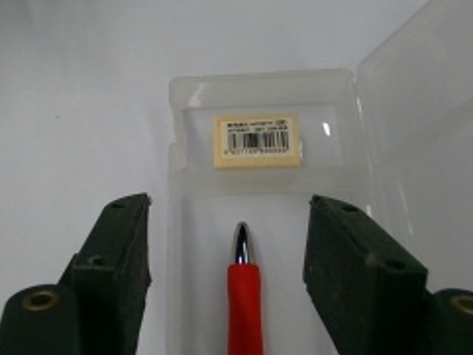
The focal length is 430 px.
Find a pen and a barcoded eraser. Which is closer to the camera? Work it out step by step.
Pen: at (246, 346), depth ≈ 13.6 cm
Barcoded eraser: at (258, 140), depth ≈ 16.1 cm
Compare the depths: 13.6 < 16.1
Closer to the camera: pen
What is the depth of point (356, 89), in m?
0.183
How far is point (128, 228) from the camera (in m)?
0.087
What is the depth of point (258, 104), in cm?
18.3
